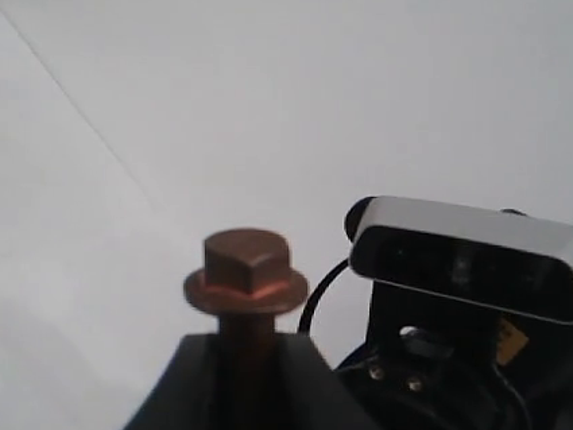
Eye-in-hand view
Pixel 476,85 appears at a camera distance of 68.3 cm.
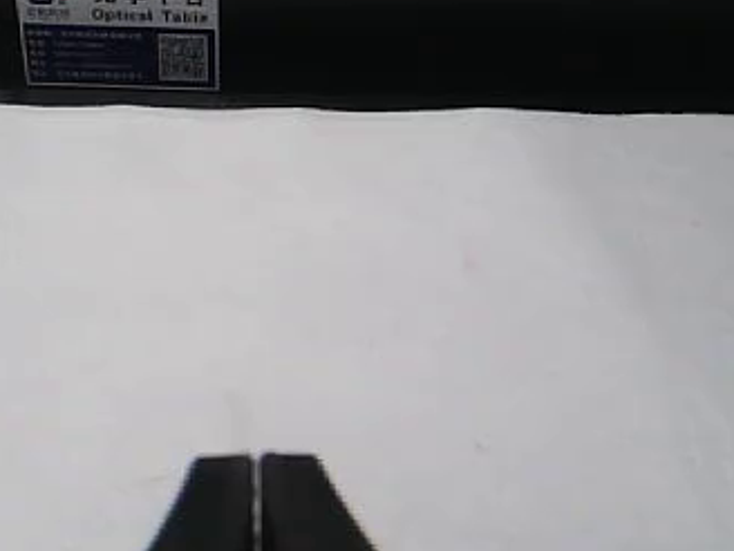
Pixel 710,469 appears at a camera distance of 37.0 cm.
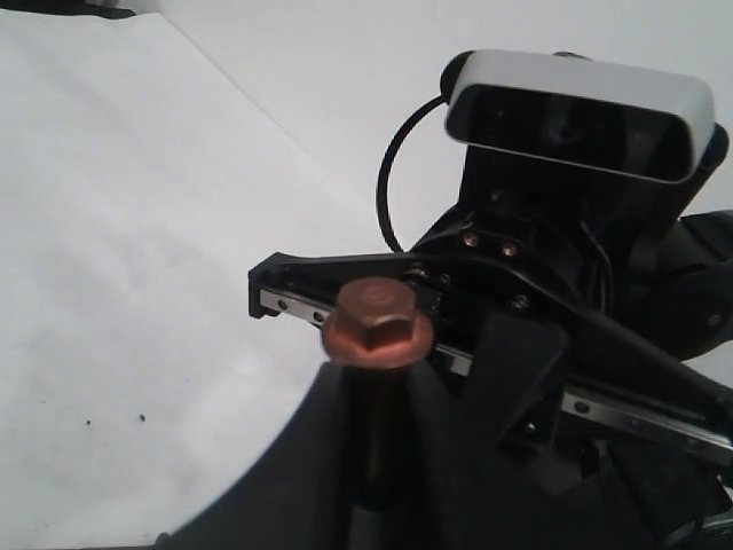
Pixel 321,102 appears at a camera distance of 71.7 cm.
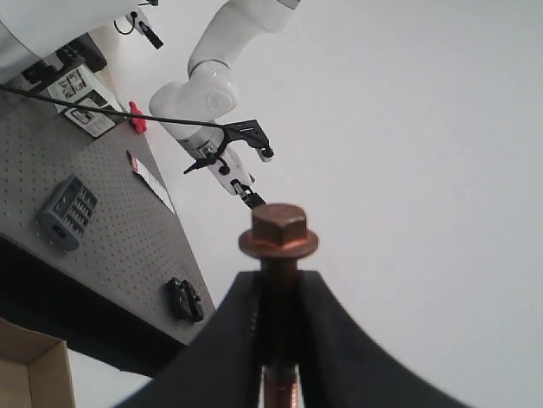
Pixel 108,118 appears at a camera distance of 101.3 cm.
